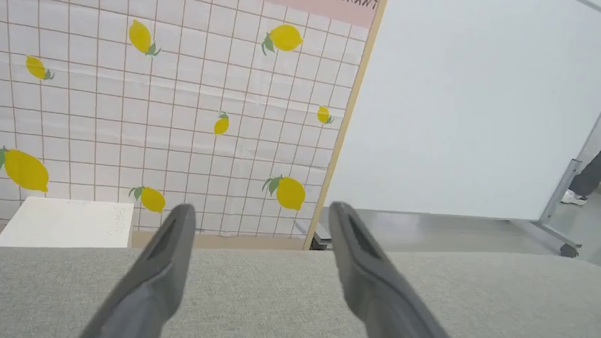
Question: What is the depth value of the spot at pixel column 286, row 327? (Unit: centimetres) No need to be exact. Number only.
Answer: 24

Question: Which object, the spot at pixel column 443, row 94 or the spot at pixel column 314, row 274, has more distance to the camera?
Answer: spot at pixel column 443, row 94

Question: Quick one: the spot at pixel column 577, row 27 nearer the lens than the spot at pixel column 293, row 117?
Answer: no

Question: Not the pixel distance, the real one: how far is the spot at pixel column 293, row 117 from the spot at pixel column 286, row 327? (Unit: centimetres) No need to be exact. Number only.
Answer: 60

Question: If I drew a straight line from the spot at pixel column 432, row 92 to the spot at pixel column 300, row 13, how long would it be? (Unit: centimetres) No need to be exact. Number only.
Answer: 59

